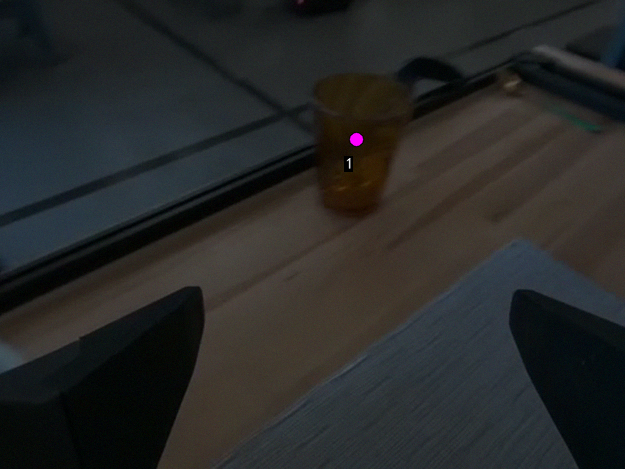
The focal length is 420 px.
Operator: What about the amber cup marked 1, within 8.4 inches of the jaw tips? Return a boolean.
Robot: False
